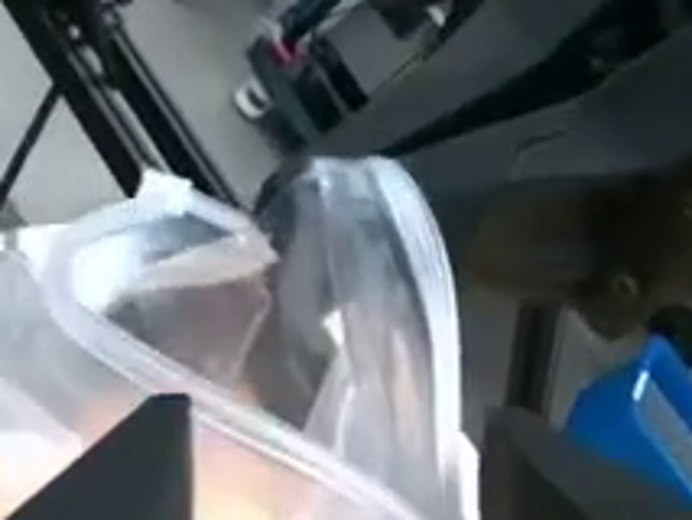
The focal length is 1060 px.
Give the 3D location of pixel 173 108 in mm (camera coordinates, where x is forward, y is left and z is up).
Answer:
(656, 110, 95)

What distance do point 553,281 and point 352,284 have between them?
0.071 meters

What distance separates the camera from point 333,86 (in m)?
2.556

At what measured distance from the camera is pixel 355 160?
0.156 meters

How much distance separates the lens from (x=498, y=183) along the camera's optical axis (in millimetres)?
171

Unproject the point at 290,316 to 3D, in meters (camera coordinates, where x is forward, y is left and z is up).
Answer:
(0.141, 0.008, -0.008)

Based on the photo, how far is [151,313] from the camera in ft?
0.459

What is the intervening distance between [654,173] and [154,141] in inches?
19.19

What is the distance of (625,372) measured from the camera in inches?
81.25

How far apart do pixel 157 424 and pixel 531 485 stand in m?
0.033

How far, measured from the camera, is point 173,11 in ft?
8.438

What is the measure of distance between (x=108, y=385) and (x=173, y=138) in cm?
52.4

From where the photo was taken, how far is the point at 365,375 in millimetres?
132

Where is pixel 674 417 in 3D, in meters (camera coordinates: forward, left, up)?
(2.020, -0.605, -0.295)

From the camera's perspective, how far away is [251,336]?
14.3 centimetres

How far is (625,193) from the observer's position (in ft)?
0.593
